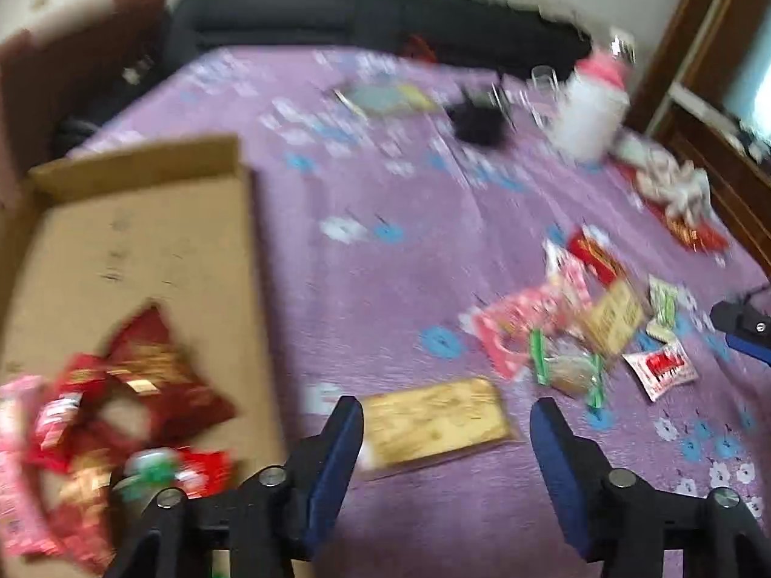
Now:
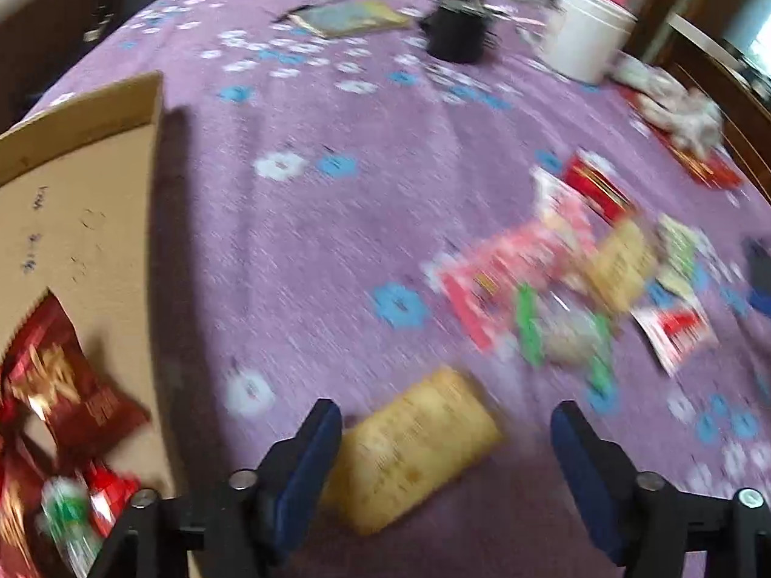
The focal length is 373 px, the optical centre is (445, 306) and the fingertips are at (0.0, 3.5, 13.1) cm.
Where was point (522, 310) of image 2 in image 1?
[534, 348]
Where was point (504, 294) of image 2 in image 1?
[521, 335]
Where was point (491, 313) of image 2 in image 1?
[512, 350]
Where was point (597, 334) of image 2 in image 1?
[594, 368]
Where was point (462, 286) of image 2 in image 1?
[490, 329]
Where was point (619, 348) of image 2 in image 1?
[611, 381]
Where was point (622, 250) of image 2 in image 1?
[612, 303]
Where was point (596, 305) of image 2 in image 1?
[592, 347]
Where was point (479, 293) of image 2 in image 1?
[502, 334]
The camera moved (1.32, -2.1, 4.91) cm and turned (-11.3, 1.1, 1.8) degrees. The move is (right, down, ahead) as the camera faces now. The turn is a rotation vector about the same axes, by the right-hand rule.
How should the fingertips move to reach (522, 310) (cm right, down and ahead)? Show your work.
Match in image 1: (534, 348)
Lens distortion: small
Corrected for the turn = (534, 348) rotated by (11.3, -1.1, -1.8) degrees = (526, 271)
Parallax in y = 271 - 310 = -39 px
Pixels from centre = 271 - 306 = -35 px
Depth = (focal length × move down - pixels from centre × move ahead) / parallax = (373 × (-2.1) - (-35) × 4.91) / (-39) = (-783.3 - (-171.85)) / (-39) = -611.45 / (-39) = 15.7 cm
Right of the camera = (x - centre x) × depth / focal length = (522 - 445) × 15.7 / 373 = 3.2 cm
Down from the camera = (y - centre y) × depth / focal length = (310 - 306) × 15.7 / 373 = 0.2 cm
Offset = (right, down, depth) - fingertips = (3.2, 0.2, 15.7) - (0.0, 3.5, 13.1) = (3.2, -3.3, 2.6) cm
Is that point where the fingertips would close? no
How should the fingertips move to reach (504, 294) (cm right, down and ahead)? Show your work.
Match in image 1: (521, 335)
Lens distortion: small
Corrected for the turn = (521, 335) rotated by (11.3, -1.1, -1.8) degrees = (514, 259)
Parallax in y = 259 - 294 = -35 px
Pixels from centre = 259 - 306 = -47 px
Depth = (focal length × move down - pixels from centre × move ahead) / parallax = (373 × (-2.1) - (-47) × 4.91) / (-35) = (-783.3 - (-230.77)) / (-35) = -552.53 / (-35) = 15.8 cm
Right of the camera = (x - centre x) × depth / focal length = (504 - 445) × 15.8 / 373 = 2.5 cm
Down from the camera = (y - centre y) × depth / focal length = (294 - 306) × 15.8 / 373 = -0.5 cm
Offset = (right, down, depth) - fingertips = (2.5, -0.5, 15.8) - (0.0, 3.5, 13.1) = (2.5, -4.0, 2.7) cm
Is that point where the fingertips would close? no
